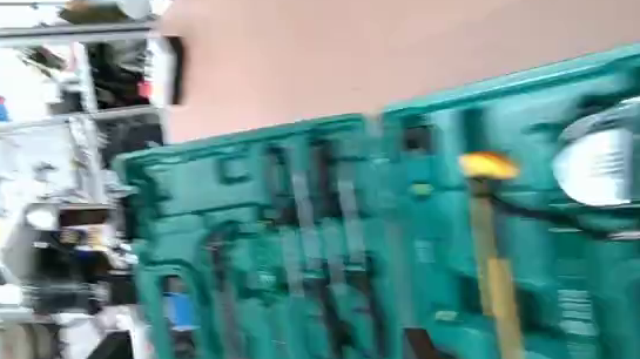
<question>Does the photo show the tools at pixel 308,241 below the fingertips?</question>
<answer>No.</answer>
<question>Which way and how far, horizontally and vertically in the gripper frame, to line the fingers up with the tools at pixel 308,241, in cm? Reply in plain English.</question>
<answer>To center the tools at pixel 308,241 on the tool axis, the gripper moves 1.9 cm right and 4.1 cm down.</answer>
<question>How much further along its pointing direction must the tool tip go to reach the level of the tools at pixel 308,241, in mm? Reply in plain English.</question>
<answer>The along-axis distance from the fingertips to the tools at pixel 308,241 works out to 269 mm.</answer>
